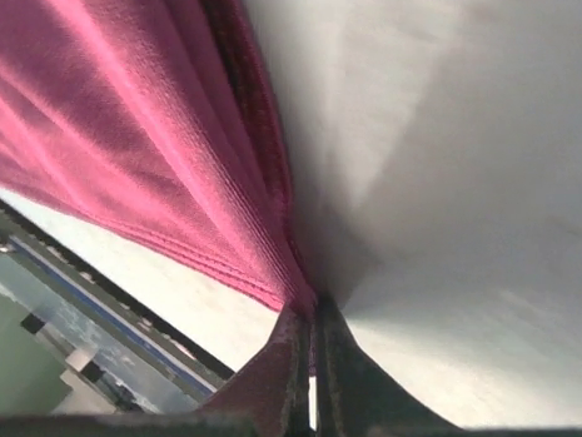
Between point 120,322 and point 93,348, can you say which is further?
point 93,348

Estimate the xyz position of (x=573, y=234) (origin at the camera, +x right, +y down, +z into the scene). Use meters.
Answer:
(0.041, 0.002, 0.076)

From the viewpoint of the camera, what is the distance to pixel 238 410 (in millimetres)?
75

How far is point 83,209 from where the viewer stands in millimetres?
193

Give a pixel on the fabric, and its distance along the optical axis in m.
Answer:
(98,108), 0.136 m

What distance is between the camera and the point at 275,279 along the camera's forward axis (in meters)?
0.13

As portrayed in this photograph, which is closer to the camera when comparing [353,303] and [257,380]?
[257,380]

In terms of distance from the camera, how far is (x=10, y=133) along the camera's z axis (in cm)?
18.9

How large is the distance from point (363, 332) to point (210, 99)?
0.263 ft

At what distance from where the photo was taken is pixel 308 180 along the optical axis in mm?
110

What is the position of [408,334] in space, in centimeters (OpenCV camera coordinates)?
(3.0, 2.9, 13.3)

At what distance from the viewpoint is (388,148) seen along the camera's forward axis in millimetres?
88

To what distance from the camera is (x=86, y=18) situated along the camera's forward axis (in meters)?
0.10

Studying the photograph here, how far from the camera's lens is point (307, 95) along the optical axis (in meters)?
0.09

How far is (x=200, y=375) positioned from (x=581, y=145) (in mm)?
315

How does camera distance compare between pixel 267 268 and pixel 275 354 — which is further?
pixel 267 268

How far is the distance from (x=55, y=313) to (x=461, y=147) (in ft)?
1.95

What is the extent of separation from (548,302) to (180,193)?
0.09 metres
